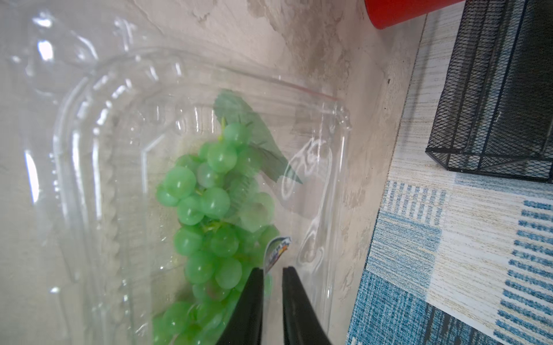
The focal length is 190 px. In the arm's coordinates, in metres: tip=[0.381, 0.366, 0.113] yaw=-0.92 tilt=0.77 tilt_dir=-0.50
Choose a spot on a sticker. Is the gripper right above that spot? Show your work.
Sticker: pixel (277, 250)
Going straight down, the gripper lands at: (214, 230)
Error right in the image ≈ 0.012 m
Error up in the image ≈ 0.006 m (measured in the arm's xy plane; from this camera angle, the point appears below the landing spot)
Image right, in the arm's axes = (cos(yaw), sin(yaw)) = (cos(-0.92), sin(-0.92)) = (0.606, -0.796)
Image up, in the arm's axes = (-sin(yaw), cos(yaw)) = (0.796, 0.606)
Move = error right × image right + error up × image up = 0.012 × (0.606, -0.796) + 0.006 × (0.796, 0.606) = (0.012, -0.006) m
Target = tip + move = (0.381, 0.366) + (0.012, -0.006) = (0.393, 0.360) m
Length of the move = √(0.012² + (-0.006)²) = 0.013 m
Lined up (within 0.02 m)? 0.013 < 0.02, so yes
